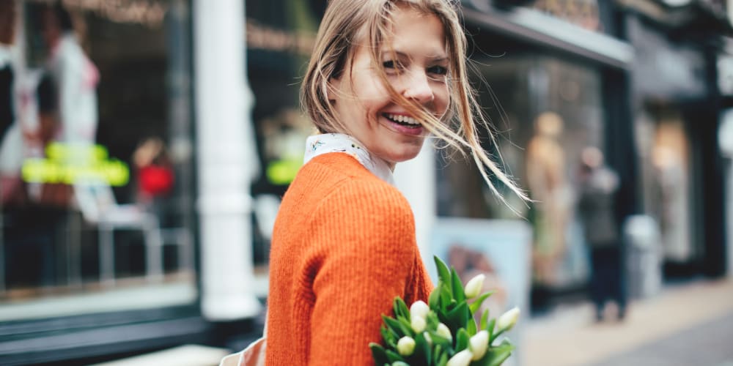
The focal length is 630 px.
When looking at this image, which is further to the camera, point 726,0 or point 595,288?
point 726,0

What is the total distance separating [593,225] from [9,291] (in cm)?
640

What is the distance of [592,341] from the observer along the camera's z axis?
670 cm

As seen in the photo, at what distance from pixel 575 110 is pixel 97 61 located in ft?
20.8

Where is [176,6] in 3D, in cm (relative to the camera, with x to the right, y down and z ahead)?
(-182, -169, 605)

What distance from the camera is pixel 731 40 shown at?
40.7 feet

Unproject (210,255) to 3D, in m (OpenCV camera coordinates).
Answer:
(-1.16, 0.54, 4.70)

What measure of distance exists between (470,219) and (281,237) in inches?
275

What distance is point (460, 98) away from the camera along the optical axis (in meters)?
1.23

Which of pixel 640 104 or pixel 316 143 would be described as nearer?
pixel 316 143

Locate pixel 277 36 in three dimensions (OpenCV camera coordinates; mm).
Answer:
(-905, -1486, 6422)

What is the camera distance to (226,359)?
134 cm

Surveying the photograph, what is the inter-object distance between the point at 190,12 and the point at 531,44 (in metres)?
3.99

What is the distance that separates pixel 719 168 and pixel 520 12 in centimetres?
770

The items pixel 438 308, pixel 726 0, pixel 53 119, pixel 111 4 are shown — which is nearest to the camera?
pixel 438 308

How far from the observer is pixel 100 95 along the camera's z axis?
5883mm

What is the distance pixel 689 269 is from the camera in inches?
465

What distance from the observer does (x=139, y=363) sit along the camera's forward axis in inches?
87.0

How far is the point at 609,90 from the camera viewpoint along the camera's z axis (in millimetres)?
9227

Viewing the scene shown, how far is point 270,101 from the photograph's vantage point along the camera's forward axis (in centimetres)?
854

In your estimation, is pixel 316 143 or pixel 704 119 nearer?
pixel 316 143

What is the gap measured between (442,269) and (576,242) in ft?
27.1

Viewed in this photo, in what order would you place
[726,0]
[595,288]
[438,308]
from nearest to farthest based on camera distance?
[438,308], [595,288], [726,0]
